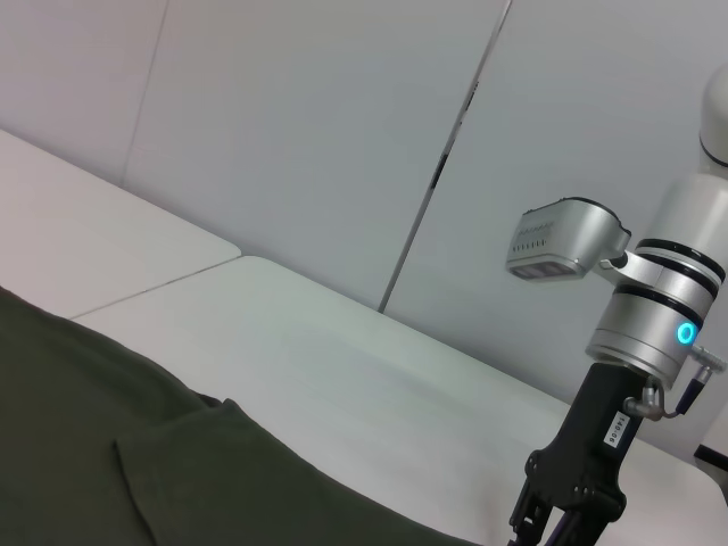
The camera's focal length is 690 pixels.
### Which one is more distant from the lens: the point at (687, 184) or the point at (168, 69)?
My answer is the point at (168, 69).

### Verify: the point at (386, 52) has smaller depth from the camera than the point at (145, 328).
No

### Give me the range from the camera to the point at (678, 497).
25.7 inches.

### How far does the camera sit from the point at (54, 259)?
Estimated at 25.2 inches.

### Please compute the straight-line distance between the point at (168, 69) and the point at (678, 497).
Estimated: 28.1 inches.

